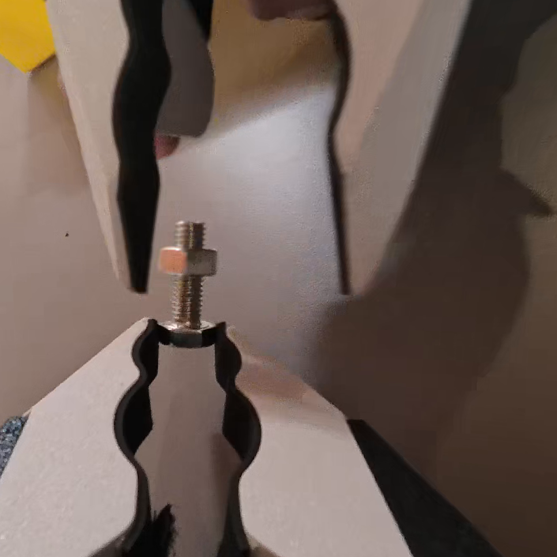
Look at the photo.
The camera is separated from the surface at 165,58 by 112mm.
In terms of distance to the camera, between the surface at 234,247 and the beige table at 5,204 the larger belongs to the beige table at 5,204.
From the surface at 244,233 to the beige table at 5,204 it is 203mm.
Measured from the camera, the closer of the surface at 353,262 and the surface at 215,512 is the surface at 353,262.
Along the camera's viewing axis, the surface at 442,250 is 148mm out.
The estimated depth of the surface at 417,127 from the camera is 90mm.
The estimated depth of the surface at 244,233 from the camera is 186mm.
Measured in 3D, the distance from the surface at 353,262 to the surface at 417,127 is 23mm.
